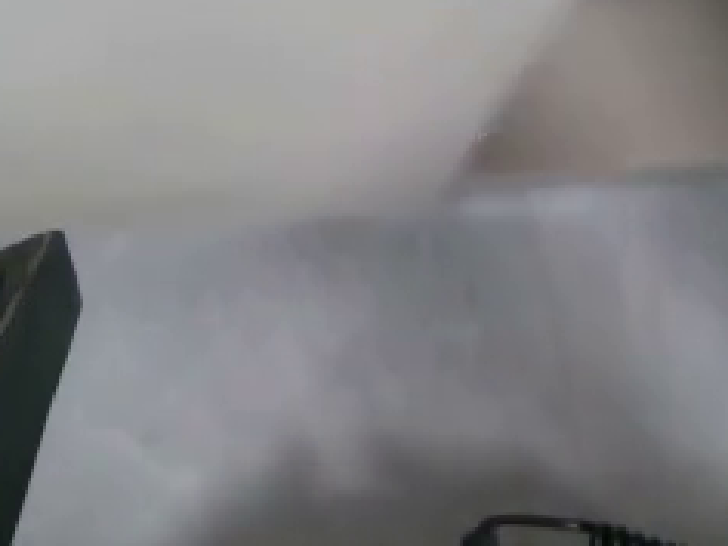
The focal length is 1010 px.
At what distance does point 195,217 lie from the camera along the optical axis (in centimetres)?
69.2

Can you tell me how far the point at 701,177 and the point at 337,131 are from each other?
0.47 meters

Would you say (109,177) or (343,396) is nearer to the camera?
(109,177)

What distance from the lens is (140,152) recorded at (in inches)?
22.71

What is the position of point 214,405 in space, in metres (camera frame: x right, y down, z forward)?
(-0.118, 0.105, 0.790)

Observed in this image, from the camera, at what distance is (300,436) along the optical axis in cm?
79.8

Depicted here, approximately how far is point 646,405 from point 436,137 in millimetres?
358

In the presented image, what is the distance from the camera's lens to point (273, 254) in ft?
2.73

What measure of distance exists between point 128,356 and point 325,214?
197mm

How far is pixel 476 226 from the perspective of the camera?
0.88 metres

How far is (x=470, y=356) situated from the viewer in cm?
84.5

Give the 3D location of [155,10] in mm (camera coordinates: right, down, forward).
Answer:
(-91, -114, 440)

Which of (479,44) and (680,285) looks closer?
(479,44)

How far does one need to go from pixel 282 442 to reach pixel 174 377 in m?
0.10

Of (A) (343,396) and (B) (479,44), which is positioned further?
(A) (343,396)

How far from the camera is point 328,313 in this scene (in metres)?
0.83

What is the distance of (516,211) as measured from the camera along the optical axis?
888mm

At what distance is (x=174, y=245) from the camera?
2.680 feet

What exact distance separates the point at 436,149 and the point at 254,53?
0.19 metres

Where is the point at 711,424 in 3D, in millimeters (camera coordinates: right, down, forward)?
(302, 132, 869)

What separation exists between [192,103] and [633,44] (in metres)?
0.42
